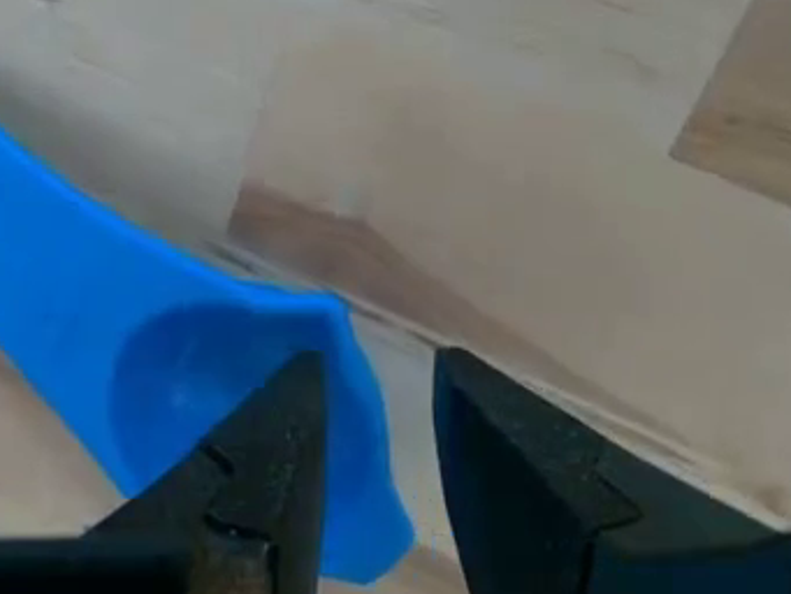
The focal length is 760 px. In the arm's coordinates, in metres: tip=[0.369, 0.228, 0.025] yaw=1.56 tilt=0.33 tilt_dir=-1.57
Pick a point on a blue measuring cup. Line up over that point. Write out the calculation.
Blue measuring cup: pixel (144, 339)
Where the gripper would land: (432, 299)
Gap right in the picture ≈ -0.044 m
Gap up in the picture ≈ -0.003 m
Picture right, in the arm's axes = (cos(yaw), sin(yaw)) = (cos(1.56), sin(1.56)) = (0.011, 1.000)
Picture up, in the arm's axes = (-sin(yaw), cos(yaw)) = (-1.000, 0.011)
Move = gap right × picture right + gap up × picture up = -0.044 × (0.011, 1.000) + (-0.003) × (-1.000, 0.011) = (0.003, -0.044) m
New position = tip + move = (0.369, 0.228) + (0.003, -0.044) = (0.372, 0.184) m
Length of the move = √(0.003² + (-0.044)²) = 0.044 m
Lined up before moving (within 0.02 m)? 0.044 ≥ 0.02, so no
